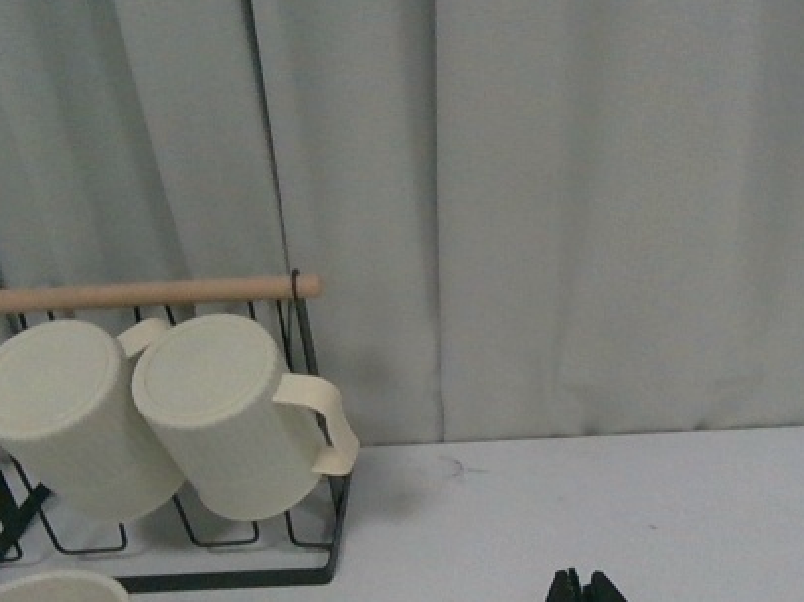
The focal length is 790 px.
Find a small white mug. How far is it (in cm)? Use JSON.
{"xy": [52, 395], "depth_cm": 39.2}
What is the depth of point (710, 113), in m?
0.462
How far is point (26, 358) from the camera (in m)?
0.405
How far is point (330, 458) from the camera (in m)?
0.459
